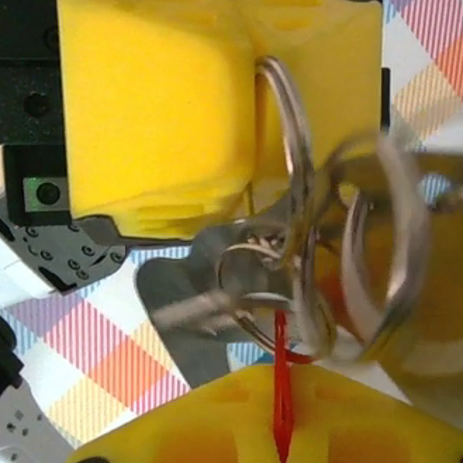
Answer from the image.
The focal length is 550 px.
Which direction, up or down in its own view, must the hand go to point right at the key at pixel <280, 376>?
Up.
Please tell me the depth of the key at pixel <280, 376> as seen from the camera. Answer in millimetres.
79 millimeters.
